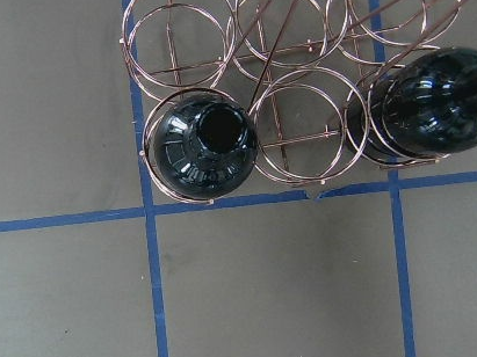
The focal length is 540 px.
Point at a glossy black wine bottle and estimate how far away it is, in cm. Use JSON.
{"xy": [204, 144], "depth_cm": 26.8}
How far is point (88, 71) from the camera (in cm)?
52.3
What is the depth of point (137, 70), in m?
0.524
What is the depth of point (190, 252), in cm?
52.3
